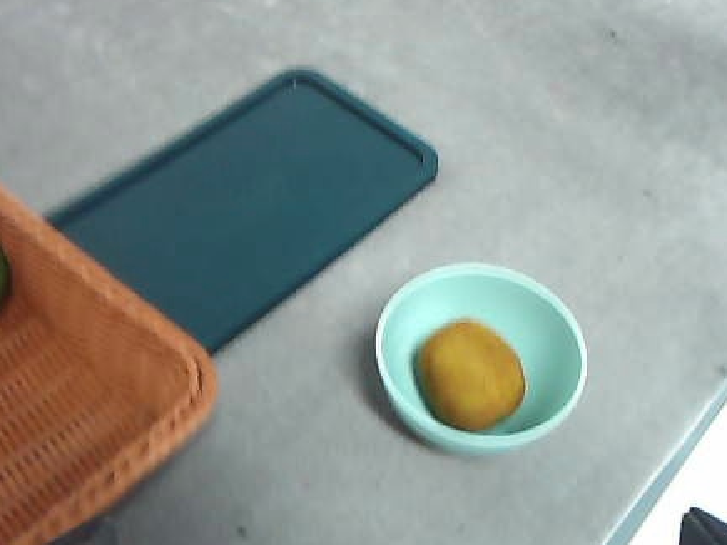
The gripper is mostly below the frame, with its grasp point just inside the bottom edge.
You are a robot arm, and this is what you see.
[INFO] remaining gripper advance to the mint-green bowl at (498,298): 0.350 metres
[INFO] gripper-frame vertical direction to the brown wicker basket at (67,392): down
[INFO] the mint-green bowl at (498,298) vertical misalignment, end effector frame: down: 0.064 metres
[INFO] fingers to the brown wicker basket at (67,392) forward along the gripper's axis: 0.304 metres
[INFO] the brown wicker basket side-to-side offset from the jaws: left: 0.197 metres
